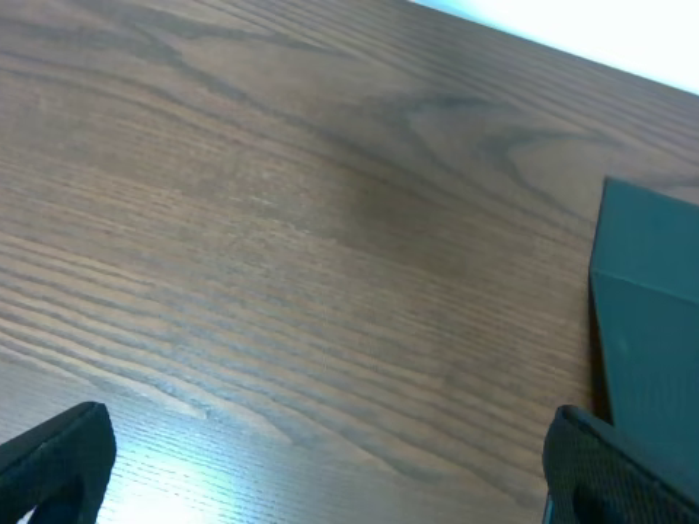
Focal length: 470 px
Seen from the camera, pixel (x=15, y=291) lies at a depth of 306 mm.
In camera coordinates, pixel (x=153, y=73) has a depth of 345 mm.
Pixel (x=153, y=73) and pixel (x=640, y=492) sit about 377 mm from each other.
Comparing pixel (x=134, y=159) with pixel (x=640, y=492), the nearer to the camera is pixel (x=640, y=492).
From where the picture was taken, pixel (x=590, y=29) is about 381 mm away.
By my estimate, pixel (x=332, y=395) is 324 mm from the camera.
Looking through the camera, pixel (x=163, y=396) is about 309 mm away.
Taking depth into account, pixel (x=15, y=291) and pixel (x=163, y=396) are 123 mm apart.
